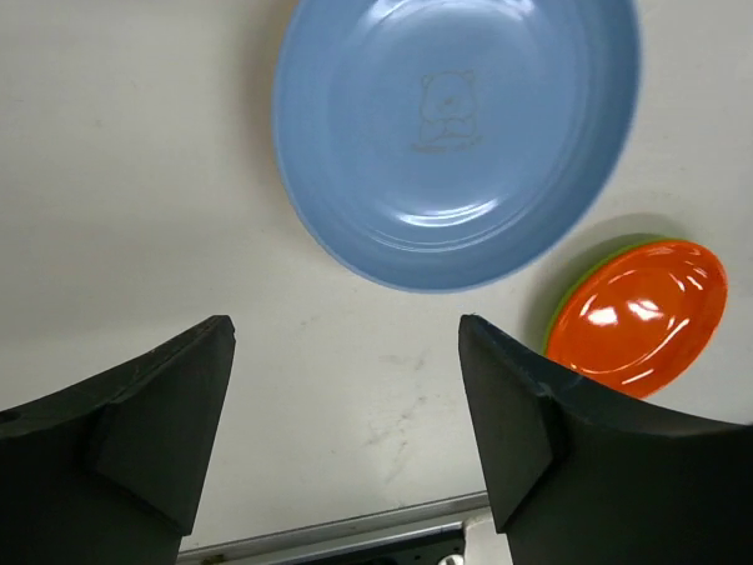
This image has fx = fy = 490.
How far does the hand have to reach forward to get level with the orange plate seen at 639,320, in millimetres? 124 mm
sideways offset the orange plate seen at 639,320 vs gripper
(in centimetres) 22.1 cm to the right
